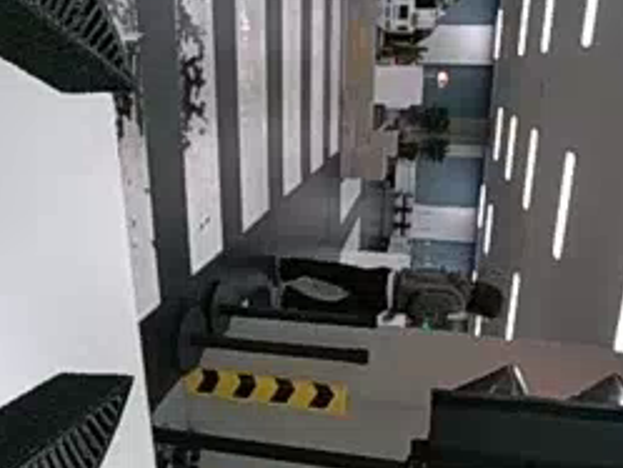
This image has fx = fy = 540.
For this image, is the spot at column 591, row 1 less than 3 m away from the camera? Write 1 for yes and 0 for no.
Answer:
0
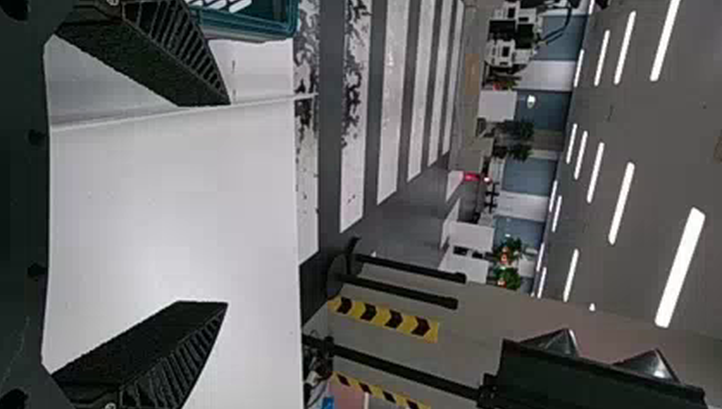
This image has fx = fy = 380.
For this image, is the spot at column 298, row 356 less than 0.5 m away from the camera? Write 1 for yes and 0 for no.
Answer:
0
